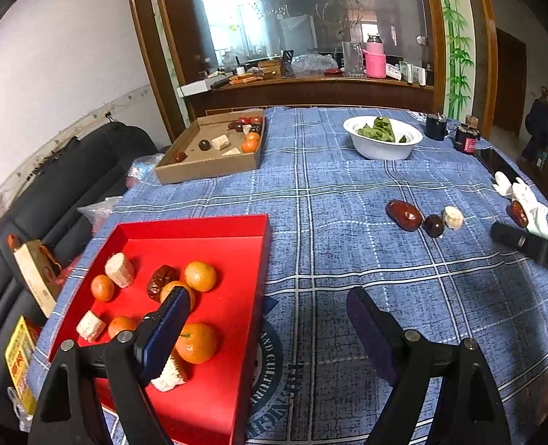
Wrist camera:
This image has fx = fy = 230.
Of the cardboard box near (211, 163) and point (169, 300), the one with the larger depth is the cardboard box near (211, 163).
In this image, the depth of the white bowl near (382, 147) is roughly 13 in.
Point (289, 244) lies at roughly 10 in from the camera.
The distance between the lens and point (359, 378) is 5 in.
Measured in 3D, the distance from the white bowl near (382, 147) to point (322, 63) is 33 in.
Of point (322, 63) and point (251, 328), the more remote from the camera is point (322, 63).
